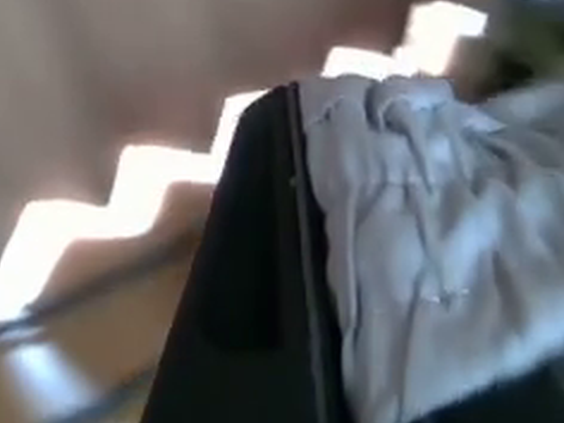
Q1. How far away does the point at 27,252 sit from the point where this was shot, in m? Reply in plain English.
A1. The point at 27,252 has a depth from the camera of 1.16 metres.

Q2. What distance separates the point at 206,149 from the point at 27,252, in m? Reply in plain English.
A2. The straight-line distance between the point at 206,149 and the point at 27,252 is 0.31 metres.

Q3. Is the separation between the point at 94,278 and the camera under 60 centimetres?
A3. No

